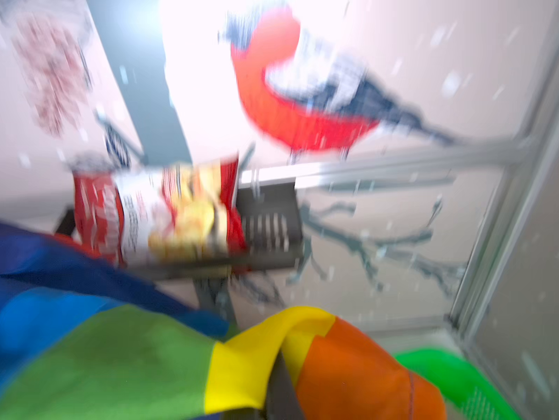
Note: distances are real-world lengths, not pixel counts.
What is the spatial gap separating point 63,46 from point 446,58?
589 mm

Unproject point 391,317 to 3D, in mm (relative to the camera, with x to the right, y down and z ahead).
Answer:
(290, 265, 647)

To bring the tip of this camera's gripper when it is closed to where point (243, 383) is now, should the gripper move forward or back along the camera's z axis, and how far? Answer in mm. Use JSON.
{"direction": "back", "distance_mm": 28}

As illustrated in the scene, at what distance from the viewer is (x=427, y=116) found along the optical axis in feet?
1.355

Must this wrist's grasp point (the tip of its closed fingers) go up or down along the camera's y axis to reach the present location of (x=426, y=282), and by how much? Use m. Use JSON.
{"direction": "down", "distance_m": 0.112}

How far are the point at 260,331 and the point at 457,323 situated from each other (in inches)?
29.15

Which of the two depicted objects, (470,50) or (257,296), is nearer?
(470,50)

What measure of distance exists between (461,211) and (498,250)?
0.348 feet

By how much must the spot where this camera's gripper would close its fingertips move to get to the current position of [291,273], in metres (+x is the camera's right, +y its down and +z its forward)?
(0.035, 0.093, 0.478)

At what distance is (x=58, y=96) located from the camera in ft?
1.196

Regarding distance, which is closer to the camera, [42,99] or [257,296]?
[42,99]

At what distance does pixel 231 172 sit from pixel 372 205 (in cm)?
29.7

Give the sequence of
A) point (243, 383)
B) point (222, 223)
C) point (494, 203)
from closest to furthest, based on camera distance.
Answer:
point (243, 383)
point (222, 223)
point (494, 203)

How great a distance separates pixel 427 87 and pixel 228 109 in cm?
32.5

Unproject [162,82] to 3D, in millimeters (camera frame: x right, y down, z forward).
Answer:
(-193, -197, 370)

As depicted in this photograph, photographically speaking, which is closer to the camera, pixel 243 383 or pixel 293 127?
pixel 243 383

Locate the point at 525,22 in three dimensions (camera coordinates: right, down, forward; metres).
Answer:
(0.346, -0.249, 0.357)

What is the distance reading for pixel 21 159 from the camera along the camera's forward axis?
15.81 inches

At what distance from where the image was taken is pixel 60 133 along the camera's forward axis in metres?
0.389

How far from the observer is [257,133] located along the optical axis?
0.416m

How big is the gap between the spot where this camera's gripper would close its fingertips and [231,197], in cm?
28.0

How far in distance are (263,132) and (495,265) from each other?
54.0 centimetres

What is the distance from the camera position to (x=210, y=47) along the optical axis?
1.162 feet

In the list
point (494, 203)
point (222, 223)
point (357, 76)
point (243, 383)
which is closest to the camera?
point (243, 383)

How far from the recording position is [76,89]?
363mm

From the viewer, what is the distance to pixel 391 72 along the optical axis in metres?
0.382

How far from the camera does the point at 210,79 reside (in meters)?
0.374
